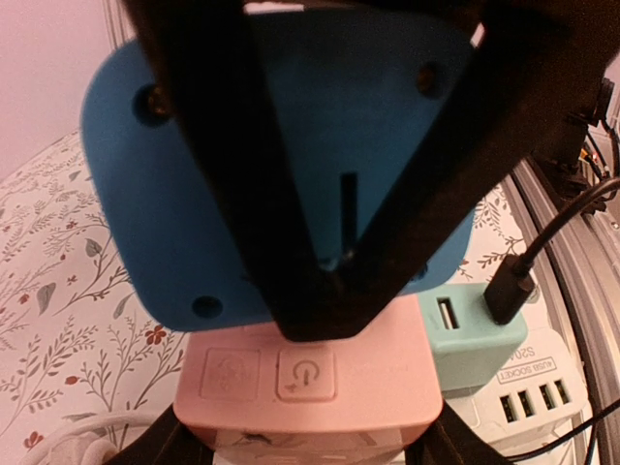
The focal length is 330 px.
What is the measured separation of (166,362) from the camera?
0.162 metres

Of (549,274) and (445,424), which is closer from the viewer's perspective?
(445,424)

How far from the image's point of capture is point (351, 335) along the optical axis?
62mm

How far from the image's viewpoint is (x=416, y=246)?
4.7cm

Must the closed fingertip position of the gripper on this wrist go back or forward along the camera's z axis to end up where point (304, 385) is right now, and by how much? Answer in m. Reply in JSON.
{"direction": "back", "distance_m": 0.030}

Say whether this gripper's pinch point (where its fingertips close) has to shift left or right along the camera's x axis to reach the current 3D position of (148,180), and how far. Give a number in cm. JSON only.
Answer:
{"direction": "left", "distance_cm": 2.3}

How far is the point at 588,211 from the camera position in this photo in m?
0.251

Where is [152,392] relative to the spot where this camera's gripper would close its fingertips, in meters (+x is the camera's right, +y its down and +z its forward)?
(-0.082, 0.035, 0.054)

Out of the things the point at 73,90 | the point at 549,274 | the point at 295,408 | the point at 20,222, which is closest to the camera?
the point at 295,408

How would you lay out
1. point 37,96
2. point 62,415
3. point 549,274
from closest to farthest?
1. point 62,415
2. point 549,274
3. point 37,96

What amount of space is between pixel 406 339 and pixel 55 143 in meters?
0.664

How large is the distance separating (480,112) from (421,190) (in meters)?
0.013

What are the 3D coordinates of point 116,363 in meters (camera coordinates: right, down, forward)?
(-0.111, 0.079, 0.159)

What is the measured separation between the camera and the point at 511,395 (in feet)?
0.350

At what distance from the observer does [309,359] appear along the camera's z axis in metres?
0.067

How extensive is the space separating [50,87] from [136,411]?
60.8 centimetres

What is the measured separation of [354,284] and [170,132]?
3.6 centimetres

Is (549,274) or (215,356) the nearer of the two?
(215,356)

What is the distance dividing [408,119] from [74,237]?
31.3 centimetres

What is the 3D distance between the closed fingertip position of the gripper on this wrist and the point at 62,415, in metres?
0.150

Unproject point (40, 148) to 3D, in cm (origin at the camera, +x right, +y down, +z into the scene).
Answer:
(-48.5, -14.3, 45.4)

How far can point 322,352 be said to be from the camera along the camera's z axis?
0.068 meters

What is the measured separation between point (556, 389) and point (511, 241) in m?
0.147

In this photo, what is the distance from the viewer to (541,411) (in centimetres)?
9.9

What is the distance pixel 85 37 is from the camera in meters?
0.489

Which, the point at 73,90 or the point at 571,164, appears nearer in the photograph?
the point at 571,164

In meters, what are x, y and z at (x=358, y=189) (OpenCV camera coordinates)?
(0.008, -0.006, 0.048)
